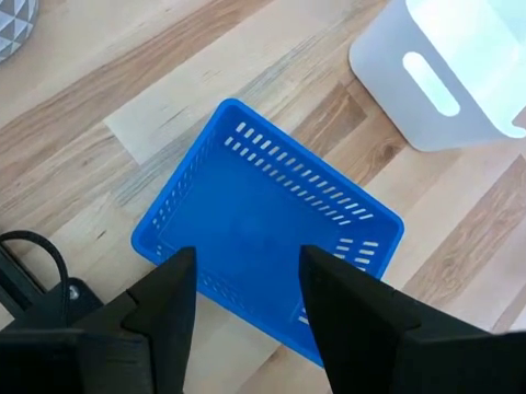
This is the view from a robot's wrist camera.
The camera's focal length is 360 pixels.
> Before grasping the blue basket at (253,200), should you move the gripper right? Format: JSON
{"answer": true}
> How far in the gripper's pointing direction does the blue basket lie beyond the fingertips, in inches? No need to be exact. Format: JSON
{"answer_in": 7}
